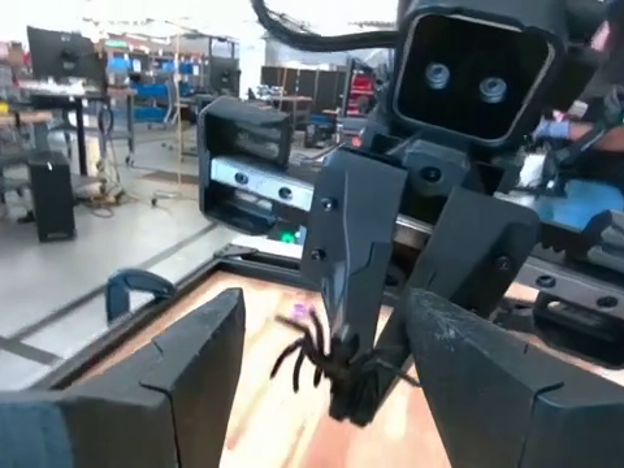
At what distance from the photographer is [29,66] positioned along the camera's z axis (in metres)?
3.652

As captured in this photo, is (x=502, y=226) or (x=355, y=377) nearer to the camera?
(x=355, y=377)

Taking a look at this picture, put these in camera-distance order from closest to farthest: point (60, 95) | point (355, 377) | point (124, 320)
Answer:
1. point (355, 377)
2. point (124, 320)
3. point (60, 95)

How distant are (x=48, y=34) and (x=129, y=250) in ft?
7.451

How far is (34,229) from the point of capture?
10.796 ft

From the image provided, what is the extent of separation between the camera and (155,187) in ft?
15.682

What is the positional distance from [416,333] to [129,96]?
5633 millimetres

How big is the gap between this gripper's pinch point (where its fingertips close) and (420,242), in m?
0.061

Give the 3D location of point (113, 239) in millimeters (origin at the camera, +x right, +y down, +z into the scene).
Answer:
(-1562, 46, 3241)

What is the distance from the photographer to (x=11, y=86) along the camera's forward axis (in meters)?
3.524

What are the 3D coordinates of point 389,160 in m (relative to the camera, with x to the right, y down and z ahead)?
(0.028, -0.027, 0.155)

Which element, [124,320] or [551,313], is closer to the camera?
[551,313]

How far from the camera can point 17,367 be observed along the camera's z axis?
172.6 centimetres

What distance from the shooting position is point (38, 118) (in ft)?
11.221

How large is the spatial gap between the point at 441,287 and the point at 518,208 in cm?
3.5

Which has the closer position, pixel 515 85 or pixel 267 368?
pixel 515 85

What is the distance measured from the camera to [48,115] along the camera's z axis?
3.547 meters

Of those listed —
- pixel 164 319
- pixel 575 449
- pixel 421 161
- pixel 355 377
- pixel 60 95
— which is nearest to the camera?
pixel 575 449

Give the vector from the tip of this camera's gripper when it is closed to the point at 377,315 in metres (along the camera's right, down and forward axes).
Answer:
(0.013, 0.002, 0.007)

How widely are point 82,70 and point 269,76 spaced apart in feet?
7.025

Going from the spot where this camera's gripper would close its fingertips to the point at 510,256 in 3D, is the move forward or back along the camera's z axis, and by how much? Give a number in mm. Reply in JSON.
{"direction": "forward", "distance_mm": 26}

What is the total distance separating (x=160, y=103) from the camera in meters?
5.160

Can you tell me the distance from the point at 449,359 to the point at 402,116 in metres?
0.104

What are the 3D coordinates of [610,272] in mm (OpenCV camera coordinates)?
(107, 14, 154)

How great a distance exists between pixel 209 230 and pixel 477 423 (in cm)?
368.0

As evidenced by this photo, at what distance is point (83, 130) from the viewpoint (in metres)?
4.460

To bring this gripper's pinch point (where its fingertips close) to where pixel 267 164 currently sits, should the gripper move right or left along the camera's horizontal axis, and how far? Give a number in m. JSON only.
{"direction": "left", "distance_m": 0.024}
